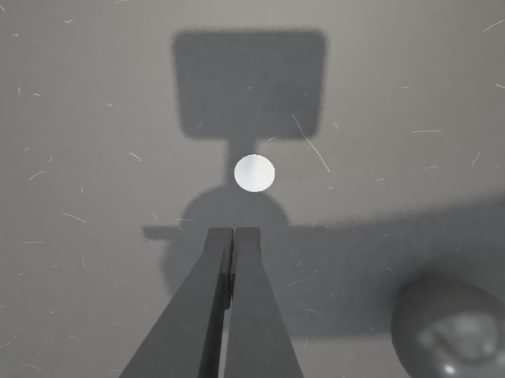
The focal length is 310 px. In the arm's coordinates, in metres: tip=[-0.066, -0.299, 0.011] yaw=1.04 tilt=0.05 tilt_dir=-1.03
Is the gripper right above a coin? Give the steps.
Coin: pixel (254, 172)
Spot straight below the gripper: (242, 187)
Offset right in the image ~ 0.007 m
Offset up in the image ~ 0.010 m
Image right, in the arm's axes = (cos(yaw), sin(yaw)) = (cos(1.04), sin(1.04)) = (0.506, 0.862)
Image up, in the arm's axes = (-sin(yaw), cos(yaw)) = (-0.862, 0.506)
Move = offset right * image right + offset up * image up = 0.007 * (0.506, 0.862) + 0.010 * (-0.862, 0.506) = (-0.005, 0.011) m
New position = tip + move = (-0.066, -0.299) + (-0.005, 0.011) = (-0.071, -0.288) m
Distance to move = sqrt((-0.005)**2 + 0.011**2) = 0.012 m
Lined up (within 0.02 m)? 0.012 < 0.02, so yes
